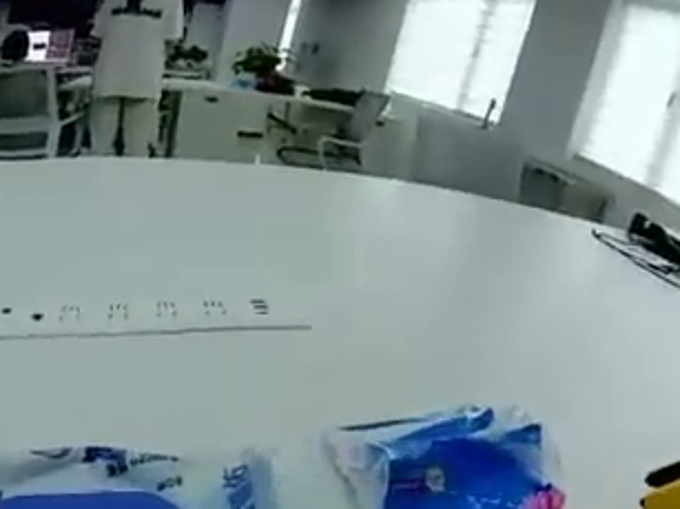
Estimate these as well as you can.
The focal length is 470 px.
Query: Say which is more distant from the camera: the surface at (136, 187) or the surface at (588, 67). Format: JSON
Result: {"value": "surface at (588, 67)"}
Query: Need depth of the surface at (390, 187) from the camera. In centimeters, please. Format: JSON
Result: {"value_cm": 98.5}
Query: Determine whether the surface at (14, 122) is located at a distance greater than 420 centimeters from the camera. Format: JSON
Result: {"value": false}
